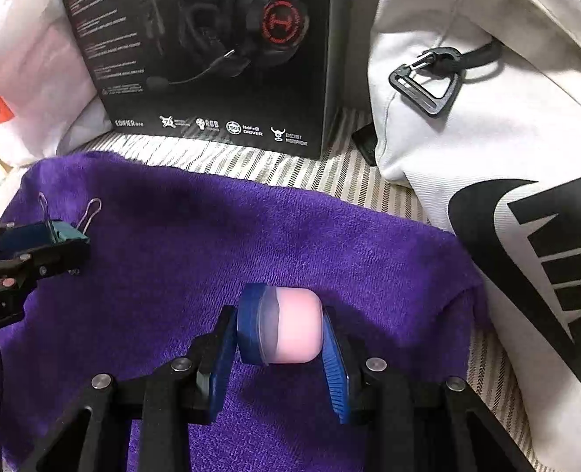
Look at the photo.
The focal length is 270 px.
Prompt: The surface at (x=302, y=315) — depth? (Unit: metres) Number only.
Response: 0.108

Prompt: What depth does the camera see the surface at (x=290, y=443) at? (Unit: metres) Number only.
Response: 0.094

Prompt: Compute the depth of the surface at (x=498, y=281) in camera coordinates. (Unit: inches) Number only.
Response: 3.5

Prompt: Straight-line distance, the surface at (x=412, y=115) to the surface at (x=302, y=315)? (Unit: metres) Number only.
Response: 0.109

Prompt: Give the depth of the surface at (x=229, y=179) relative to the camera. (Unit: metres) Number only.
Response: 0.132

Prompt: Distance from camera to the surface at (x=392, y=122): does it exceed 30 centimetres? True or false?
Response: false

